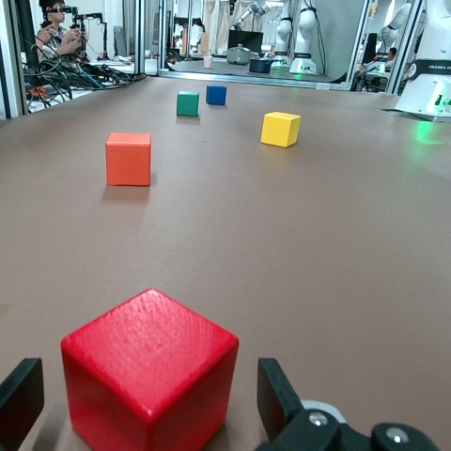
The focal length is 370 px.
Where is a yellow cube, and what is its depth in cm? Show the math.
Pixel: (282, 129)
Edges: (262, 126), (297, 132)
Span in pixels = √((297 − 262)² + (132 − 126)²) = 36 px
True span ≈ 6.1 cm
Distance = focal length × true span / span in pixels = 370 × 6.1 / 36 = 62.7 cm
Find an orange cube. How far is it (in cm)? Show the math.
Pixel: (129, 157)
Edges: (105, 159), (150, 159)
Span in pixels = 150 − 105 = 45 px
True span ≈ 5.0 cm
Distance = focal length × true span / span in pixels = 370 × 5.0 / 45 = 41.1 cm
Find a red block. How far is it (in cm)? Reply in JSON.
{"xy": [149, 376], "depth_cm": 11.6}
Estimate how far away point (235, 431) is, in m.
0.155
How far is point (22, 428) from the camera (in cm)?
13.0
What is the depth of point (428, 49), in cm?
98.0
